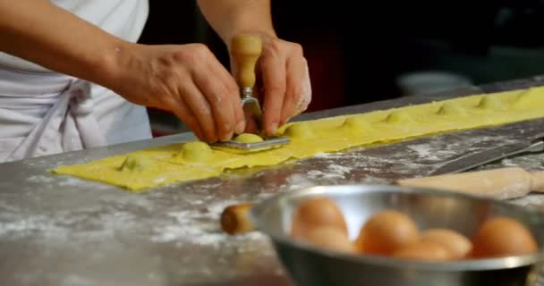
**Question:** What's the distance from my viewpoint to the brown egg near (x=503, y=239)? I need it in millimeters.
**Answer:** It's 1123 millimeters away.

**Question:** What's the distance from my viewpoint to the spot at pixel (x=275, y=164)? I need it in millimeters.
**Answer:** It's 1616 millimeters away.

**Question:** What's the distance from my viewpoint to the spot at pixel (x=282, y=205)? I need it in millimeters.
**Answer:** It's 1165 millimeters away.

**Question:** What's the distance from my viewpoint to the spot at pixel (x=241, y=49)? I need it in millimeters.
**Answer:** It's 1645 millimeters away.

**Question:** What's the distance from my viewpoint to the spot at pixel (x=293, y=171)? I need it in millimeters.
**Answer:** It's 1590 millimeters away.

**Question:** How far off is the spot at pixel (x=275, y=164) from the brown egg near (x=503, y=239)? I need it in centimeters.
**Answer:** The distance is about 53.0 centimeters.

